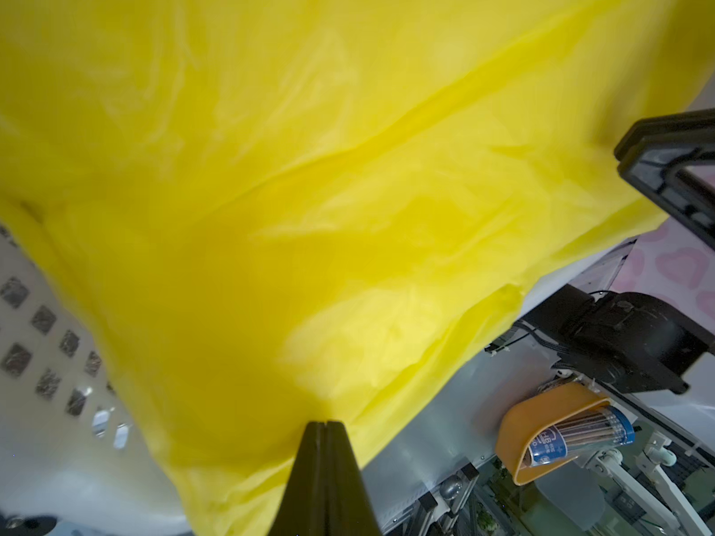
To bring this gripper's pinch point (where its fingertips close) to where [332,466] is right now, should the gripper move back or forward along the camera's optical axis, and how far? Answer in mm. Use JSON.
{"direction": "back", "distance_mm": 22}

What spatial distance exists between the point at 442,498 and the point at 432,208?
0.758 meters

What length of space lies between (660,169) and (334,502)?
148 millimetres

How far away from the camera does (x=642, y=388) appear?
1.050ft

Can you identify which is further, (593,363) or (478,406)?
(478,406)

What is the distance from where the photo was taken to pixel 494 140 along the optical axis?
3.65 inches

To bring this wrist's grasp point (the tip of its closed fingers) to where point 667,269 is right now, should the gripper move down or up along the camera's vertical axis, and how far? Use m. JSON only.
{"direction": "up", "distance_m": 0.048}

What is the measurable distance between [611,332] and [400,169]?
1.186 feet

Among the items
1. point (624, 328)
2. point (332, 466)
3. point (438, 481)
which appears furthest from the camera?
point (438, 481)

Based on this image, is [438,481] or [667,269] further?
[438,481]

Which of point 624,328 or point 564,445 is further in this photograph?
point 564,445

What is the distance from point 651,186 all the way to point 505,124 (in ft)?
0.233

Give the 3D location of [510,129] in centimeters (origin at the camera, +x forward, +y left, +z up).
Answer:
(9.6, -4.5, 3.9)

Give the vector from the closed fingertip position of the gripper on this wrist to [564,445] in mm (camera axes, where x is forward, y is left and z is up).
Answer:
(542, -412, -277)

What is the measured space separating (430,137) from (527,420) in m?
0.697

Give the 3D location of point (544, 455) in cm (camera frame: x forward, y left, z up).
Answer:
(62.8, -36.0, -34.2)

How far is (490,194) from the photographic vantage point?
10.0 centimetres

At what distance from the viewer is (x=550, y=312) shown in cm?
38.9

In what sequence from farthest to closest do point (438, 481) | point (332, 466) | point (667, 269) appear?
point (438, 481)
point (667, 269)
point (332, 466)

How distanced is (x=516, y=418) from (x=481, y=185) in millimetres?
683

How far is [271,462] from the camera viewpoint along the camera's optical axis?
100 mm

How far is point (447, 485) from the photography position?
2.146ft

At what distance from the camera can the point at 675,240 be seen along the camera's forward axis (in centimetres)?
52.3

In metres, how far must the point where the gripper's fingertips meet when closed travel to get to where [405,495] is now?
0.587

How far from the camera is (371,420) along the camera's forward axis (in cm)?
12.1

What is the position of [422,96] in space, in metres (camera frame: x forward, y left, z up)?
(0.078, -0.016, 0.041)

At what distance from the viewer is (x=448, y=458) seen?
59.6 centimetres
